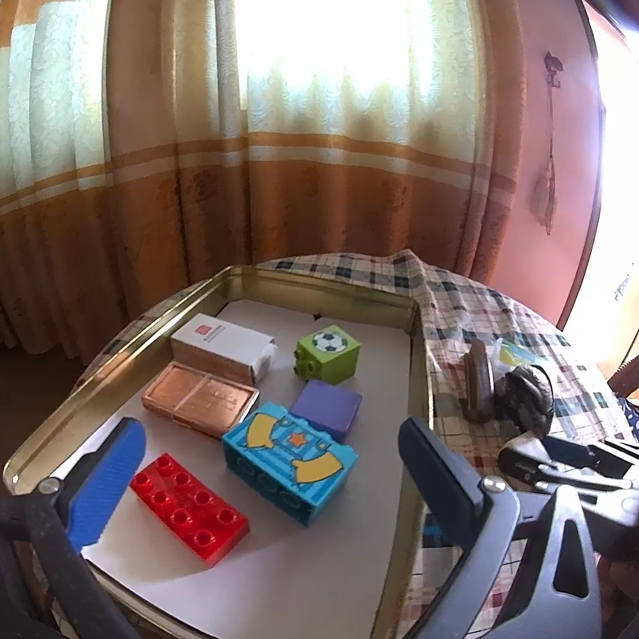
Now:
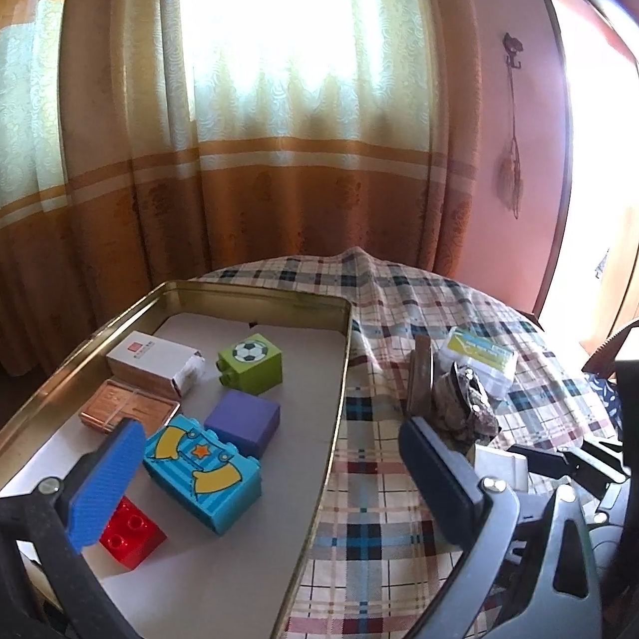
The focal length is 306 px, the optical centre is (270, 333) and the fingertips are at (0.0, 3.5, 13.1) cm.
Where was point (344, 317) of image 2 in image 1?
[411, 316]
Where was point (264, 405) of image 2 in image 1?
[347, 395]
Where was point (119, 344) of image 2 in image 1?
[183, 326]
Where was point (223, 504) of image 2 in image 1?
[327, 493]
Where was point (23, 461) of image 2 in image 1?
[74, 446]
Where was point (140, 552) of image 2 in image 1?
[225, 548]
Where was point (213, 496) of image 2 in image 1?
[316, 485]
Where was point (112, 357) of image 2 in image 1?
[177, 339]
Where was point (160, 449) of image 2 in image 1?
[252, 436]
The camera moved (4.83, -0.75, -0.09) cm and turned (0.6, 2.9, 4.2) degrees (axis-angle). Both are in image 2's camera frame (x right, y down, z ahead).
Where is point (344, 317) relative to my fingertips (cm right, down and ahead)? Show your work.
In image 1: (411, 316)
Lens distortion: too large to triangulate
Depth ~ 27.1 cm
Right of the camera = (x - centre x) * depth / focal length = (344 - 270) * 27.1 / 306 = 6.6 cm
Down from the camera = (y - centre y) * depth / focal length = (317 - 333) * 27.1 / 306 = -1.4 cm
From the fingertips = (right, down, depth) - fingertips = (6.6, -1.4, 27.1) - (0.0, 3.5, 13.1) = (6.6, -4.9, 14.0) cm
Between the fingers? no
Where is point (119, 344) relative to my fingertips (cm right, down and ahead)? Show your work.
In image 1: (183, 326)
Lens distortion: too large to triangulate
Depth ~ 24.7 cm
Right of the camera ~ -13.4 cm
Down from the camera ~ 1.0 cm
From the fingertips = (right, down, depth) - fingertips = (-13.4, 1.0, 24.7) - (0.0, 3.5, 13.1) = (-13.4, -2.5, 11.6) cm
Between the fingers? no
